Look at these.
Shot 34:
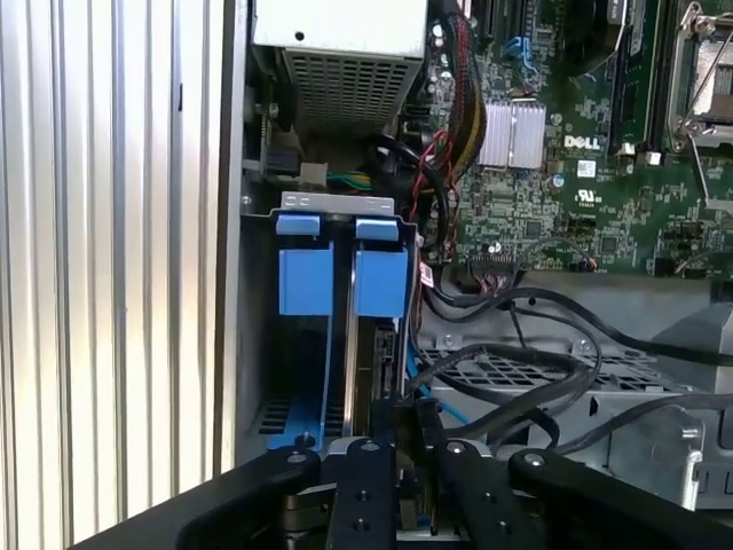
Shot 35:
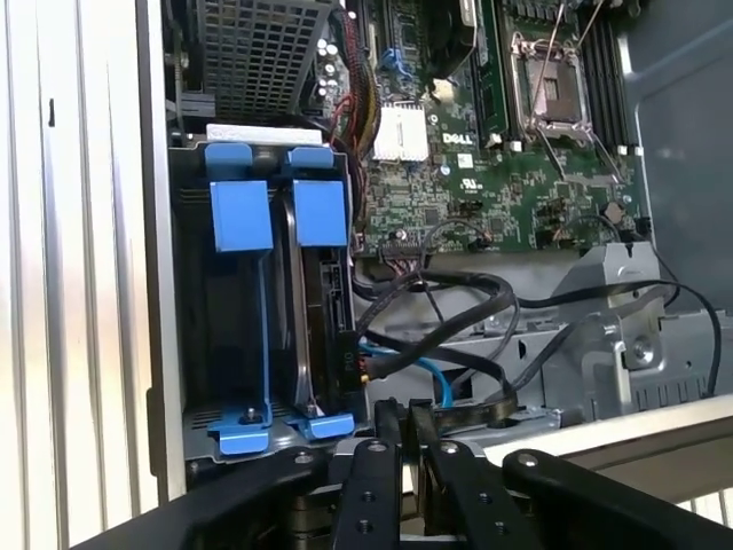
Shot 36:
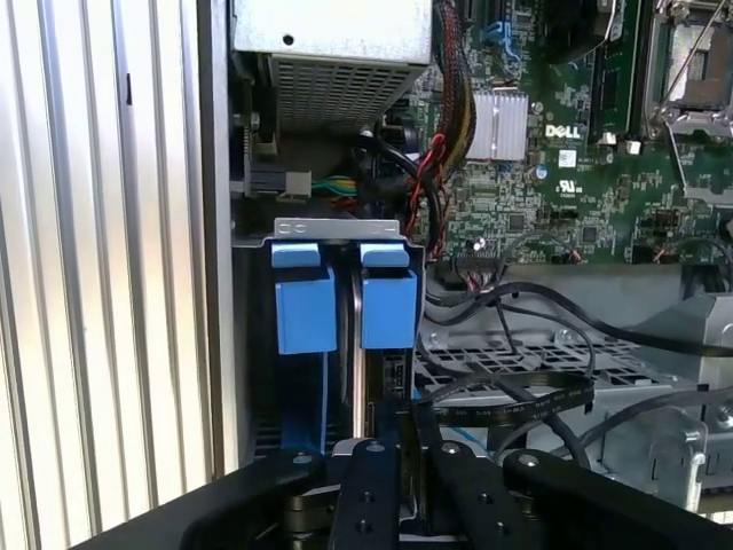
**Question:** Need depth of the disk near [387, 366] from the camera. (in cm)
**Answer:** 17.4 cm

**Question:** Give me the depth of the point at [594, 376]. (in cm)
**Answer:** 27.2 cm

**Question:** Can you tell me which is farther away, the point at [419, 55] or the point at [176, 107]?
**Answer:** the point at [176, 107]

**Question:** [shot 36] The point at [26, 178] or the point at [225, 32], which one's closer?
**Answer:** the point at [225, 32]

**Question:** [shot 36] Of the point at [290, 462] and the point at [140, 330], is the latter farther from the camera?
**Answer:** yes

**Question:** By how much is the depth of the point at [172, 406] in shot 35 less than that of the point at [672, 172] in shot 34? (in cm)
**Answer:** 17.8 cm

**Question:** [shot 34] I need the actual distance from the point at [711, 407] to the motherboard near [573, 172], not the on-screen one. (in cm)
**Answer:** 17.2 cm

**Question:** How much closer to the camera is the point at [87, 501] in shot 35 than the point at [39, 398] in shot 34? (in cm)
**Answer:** 5.1 cm

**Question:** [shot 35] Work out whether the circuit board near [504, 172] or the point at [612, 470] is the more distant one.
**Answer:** the circuit board near [504, 172]

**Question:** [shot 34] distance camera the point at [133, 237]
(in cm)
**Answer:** 32.8 cm

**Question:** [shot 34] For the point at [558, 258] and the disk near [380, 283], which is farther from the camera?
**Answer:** the point at [558, 258]

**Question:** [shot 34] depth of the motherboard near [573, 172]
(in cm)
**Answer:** 31.8 cm

